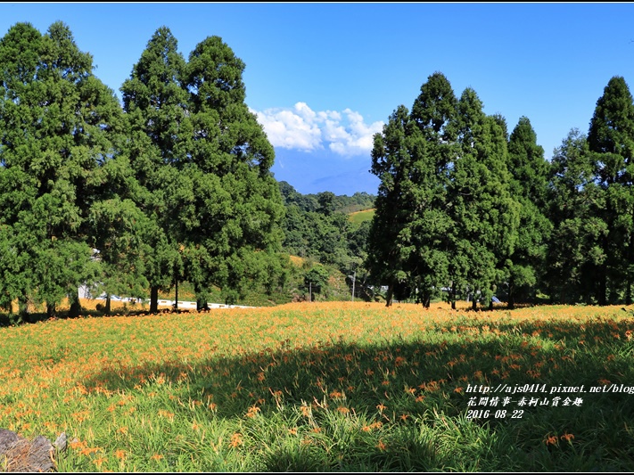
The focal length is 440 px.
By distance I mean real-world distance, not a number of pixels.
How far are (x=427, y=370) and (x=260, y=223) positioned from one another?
15.1 metres

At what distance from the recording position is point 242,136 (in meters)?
21.1

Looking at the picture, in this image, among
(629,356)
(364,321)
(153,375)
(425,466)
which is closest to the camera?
(425,466)

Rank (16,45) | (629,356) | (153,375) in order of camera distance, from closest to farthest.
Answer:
1. (629,356)
2. (153,375)
3. (16,45)

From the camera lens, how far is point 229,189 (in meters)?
19.9

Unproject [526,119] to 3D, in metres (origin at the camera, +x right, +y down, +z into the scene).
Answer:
(14.35, -8.07, 30.78)

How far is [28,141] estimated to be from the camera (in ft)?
55.3

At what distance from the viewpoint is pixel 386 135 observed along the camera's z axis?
2305 cm

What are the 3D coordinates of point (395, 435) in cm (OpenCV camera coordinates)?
(80, 201, 453)

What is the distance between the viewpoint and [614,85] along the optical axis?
86.3 ft

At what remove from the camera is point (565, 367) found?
566 centimetres

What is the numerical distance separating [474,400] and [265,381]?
297cm

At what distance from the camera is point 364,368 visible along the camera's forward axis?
669 cm

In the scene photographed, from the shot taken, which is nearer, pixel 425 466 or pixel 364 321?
pixel 425 466

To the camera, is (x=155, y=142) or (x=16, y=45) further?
(x=155, y=142)

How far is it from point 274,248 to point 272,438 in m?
17.7

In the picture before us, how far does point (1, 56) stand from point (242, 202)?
10789 millimetres

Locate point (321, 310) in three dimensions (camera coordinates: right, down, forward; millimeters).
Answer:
(157, 2663, 16195)

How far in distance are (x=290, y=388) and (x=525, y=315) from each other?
30.2 feet

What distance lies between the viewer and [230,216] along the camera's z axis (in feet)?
65.1

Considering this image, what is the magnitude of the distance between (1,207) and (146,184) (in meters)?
6.67

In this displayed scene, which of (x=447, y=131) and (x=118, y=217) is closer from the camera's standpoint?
(x=118, y=217)

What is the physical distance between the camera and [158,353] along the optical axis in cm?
1103
